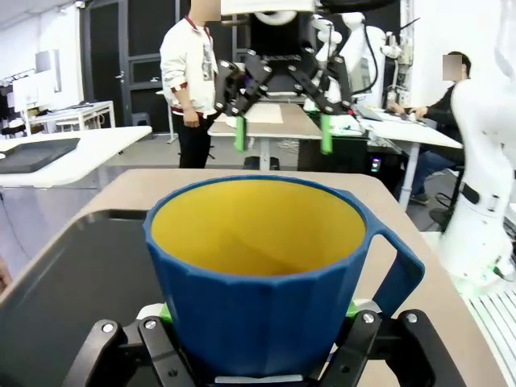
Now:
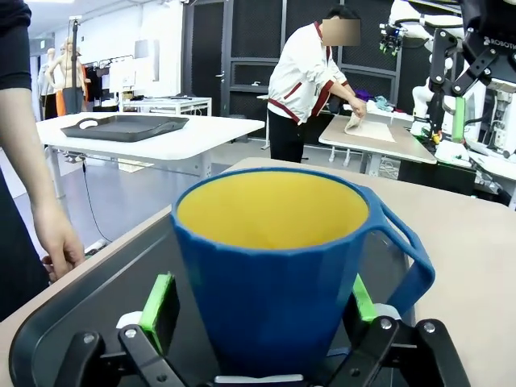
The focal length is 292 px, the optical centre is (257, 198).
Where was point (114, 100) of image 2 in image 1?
[20, 119]
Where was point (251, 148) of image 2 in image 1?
[156, 145]
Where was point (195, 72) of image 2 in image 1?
[95, 77]
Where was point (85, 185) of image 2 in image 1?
[4, 211]
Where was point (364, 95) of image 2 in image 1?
hidden
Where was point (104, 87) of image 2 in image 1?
[10, 105]
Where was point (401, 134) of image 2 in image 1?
[291, 113]
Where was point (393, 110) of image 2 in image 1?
hidden
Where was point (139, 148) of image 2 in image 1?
[39, 177]
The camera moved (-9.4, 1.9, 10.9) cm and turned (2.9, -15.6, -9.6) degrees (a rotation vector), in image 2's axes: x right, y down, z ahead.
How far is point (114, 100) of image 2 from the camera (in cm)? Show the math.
Match in image 1: (20, 119)
Lens distortion: too large to triangulate
Depth by eye ~ 363.3 cm
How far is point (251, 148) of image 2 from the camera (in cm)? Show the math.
Match in image 1: (156, 145)
Lens distortion: small
Corrected for the turn = (156, 145) rotated by (-2.9, 15.6, 9.6) degrees = (248, 154)
Parallax in y = 154 - 148 = 6 px, too small to triangulate
Depth by eye ~ 429.5 cm
